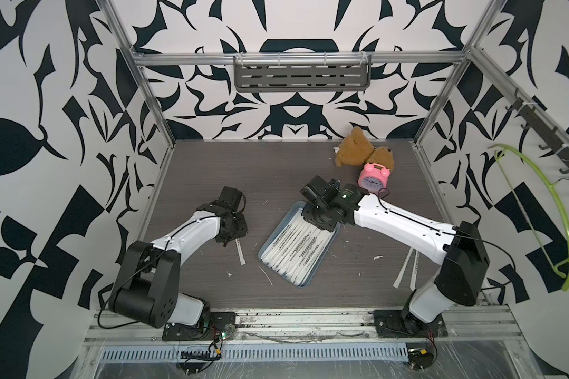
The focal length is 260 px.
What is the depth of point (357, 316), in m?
0.78
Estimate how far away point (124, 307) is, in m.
0.43
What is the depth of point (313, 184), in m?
0.63
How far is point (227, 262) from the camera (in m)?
0.88
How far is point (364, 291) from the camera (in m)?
0.83
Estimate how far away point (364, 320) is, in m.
0.77
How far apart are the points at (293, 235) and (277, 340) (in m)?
0.31
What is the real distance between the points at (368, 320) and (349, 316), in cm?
5.6
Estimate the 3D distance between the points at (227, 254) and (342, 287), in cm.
39.5
